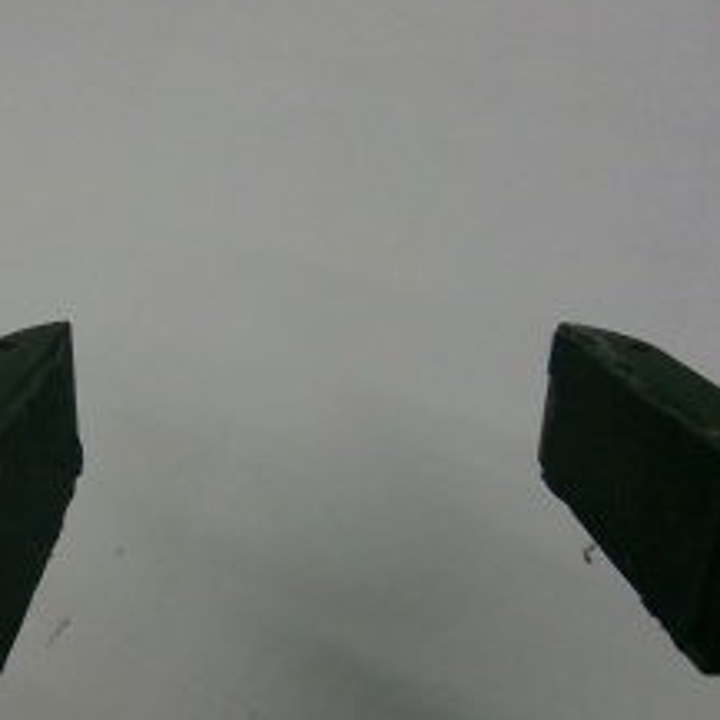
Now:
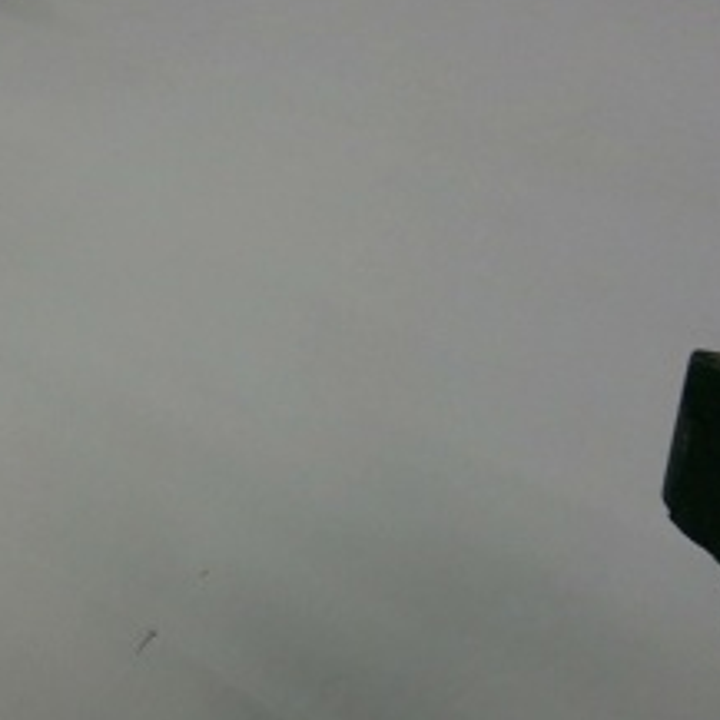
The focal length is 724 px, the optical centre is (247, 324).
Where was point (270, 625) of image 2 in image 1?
[191, 601]
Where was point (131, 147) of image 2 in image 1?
[33, 100]
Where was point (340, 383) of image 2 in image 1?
[261, 335]
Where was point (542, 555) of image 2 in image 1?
[480, 501]
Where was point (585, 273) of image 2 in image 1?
[518, 199]
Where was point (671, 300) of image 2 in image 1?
[608, 221]
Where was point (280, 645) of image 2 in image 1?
[203, 621]
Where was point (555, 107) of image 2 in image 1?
[483, 28]
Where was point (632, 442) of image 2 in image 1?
hidden
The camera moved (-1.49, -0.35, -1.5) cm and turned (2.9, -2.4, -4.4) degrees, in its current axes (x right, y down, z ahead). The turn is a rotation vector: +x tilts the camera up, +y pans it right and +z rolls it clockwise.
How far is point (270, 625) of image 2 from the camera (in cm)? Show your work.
Same point in image 1: (191, 601)
Lens distortion: small
Corrected for the turn = (191, 601) rotated by (-2.9, 2.4, 4.4) degrees = (198, 639)
Shift in x = 198 - 270 = -72 px
Pixels from centre = 198 - 247 = -49 px
Depth = (focal length · move right - pixels from centre · move ahead) / shift = (724 · (-1.49) - (-49) · (-1.5)) / (-72) = (-1078.76 - 73.5) / (-72) = -1152.26 / (-72) = 16.0 cm
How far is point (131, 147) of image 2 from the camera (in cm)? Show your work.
Same point in image 1: (33, 100)
Lens distortion: small
Corrected for the turn = (33, 100) rotated by (-2.9, 2.4, 4.4) degrees = (84, 128)
Shift in x = 84 - 131 = -47 px
Pixels from centre = 84 - 247 = -163 px
Depth = (focal length · move right - pixels from centre · move ahead) / shift = (724 · (-1.49) - (-163) · (-1.5)) / (-47) = (-1078.76 - 244.5) / (-47) = -1323.26 / (-47) = 28.2 cm
